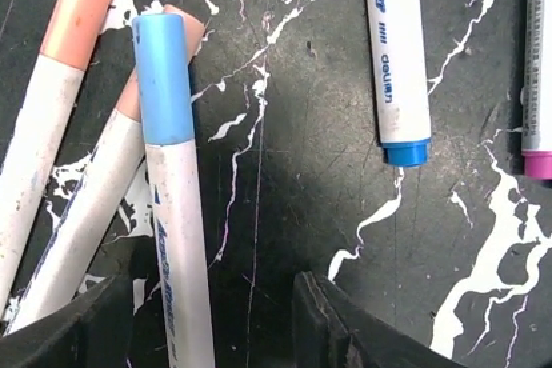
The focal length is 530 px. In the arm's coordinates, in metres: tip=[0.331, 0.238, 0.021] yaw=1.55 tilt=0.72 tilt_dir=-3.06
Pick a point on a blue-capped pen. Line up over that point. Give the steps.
Blue-capped pen: pixel (190, 338)
Going straight down, the gripper lands at: (212, 281)
Error right in the image ≈ -0.006 m
Error up in the image ≈ -0.014 m
Image right, in the arm's axes = (cos(yaw), sin(yaw)) = (cos(1.55), sin(1.55)) = (0.021, 1.000)
Image up, in the arm's axes = (-sin(yaw), cos(yaw)) = (-1.000, 0.021)
Move = error right * image right + error up * image up = -0.006 * (0.021, 1.000) + (-0.014) * (-1.000, 0.021) = (0.014, -0.006) m
Target = tip + move = (0.331, 0.238) + (0.014, -0.006) = (0.345, 0.232) m
Length of the move = sqrt(0.014^2 + (-0.006)^2) = 0.015 m
Already lined up (within 0.02 m)? 0.015 < 0.02, so yes
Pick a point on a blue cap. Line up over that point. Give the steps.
Blue cap: pixel (164, 79)
Going straight down, the gripper lands at: (212, 281)
Error right in the image ≈ -0.009 m
Error up in the image ≈ 0.054 m
Image right, in the arm's axes = (cos(yaw), sin(yaw)) = (cos(1.55), sin(1.55)) = (0.021, 1.000)
Image up, in the arm's axes = (-sin(yaw), cos(yaw)) = (-1.000, 0.021)
Move = error right * image right + error up * image up = -0.009 * (0.021, 1.000) + 0.054 * (-1.000, 0.021) = (-0.054, -0.008) m
Target = tip + move = (0.331, 0.238) + (-0.054, -0.008) = (0.277, 0.230) m
Length of the move = sqrt((-0.054)^2 + (-0.008)^2) = 0.055 m
Already lined up (within 0.02 m)? 0.055 >= 0.02, so no
